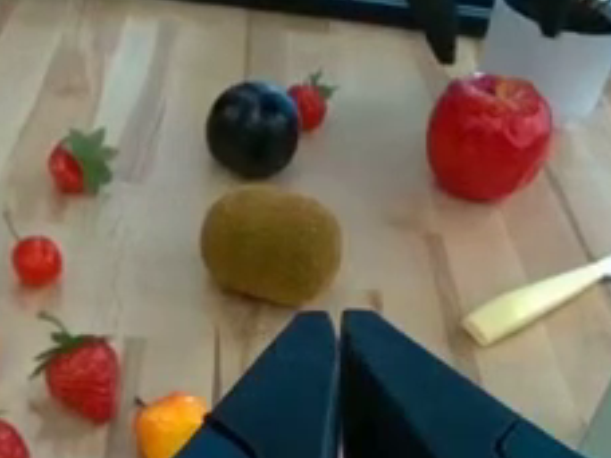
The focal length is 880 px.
For my lab report, what is the width of the kiwi at pixel (272, 231) (centimeters)? Roughly is fine. Leave out the unit.
Answer: 7
